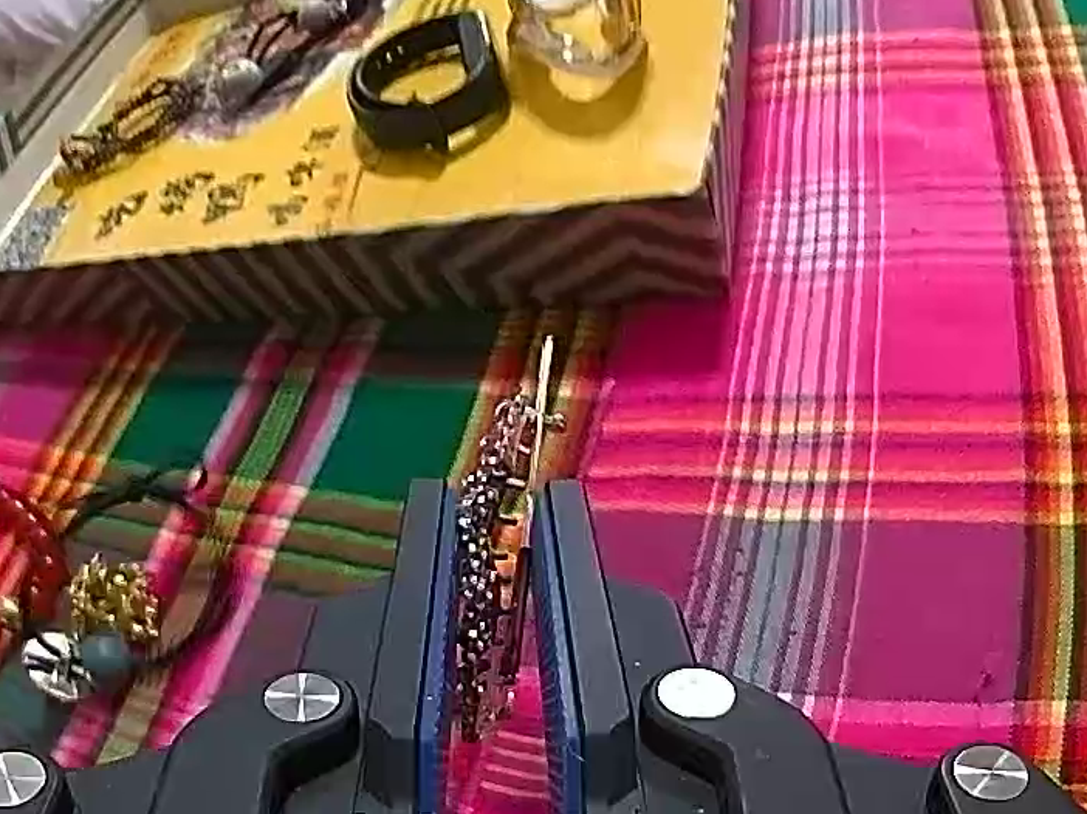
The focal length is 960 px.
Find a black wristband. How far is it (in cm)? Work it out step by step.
Location: (411, 116)
Opposite edges: (353, 113), (499, 65)
Size in the image = √((499 - 353)² + (113 - 65)²) = 154 px
Physical size ≈ 5.0 cm
Depth = focal length · physical size / size in the image = 960 · 5.0 / 154 = 31.2 cm
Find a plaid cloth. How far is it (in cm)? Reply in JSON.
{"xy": [996, 451], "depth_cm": 17.1}
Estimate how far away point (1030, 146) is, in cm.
22.2
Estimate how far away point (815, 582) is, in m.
0.169
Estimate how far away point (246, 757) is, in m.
0.070
